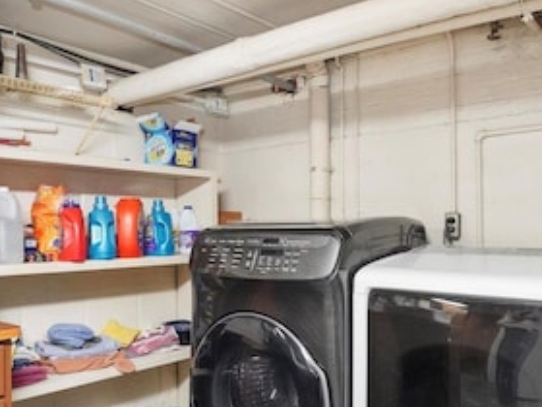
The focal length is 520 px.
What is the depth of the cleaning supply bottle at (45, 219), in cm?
221.9
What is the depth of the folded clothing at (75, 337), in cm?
235.4
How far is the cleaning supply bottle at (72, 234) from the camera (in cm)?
224.2
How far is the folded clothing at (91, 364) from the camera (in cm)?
222.3
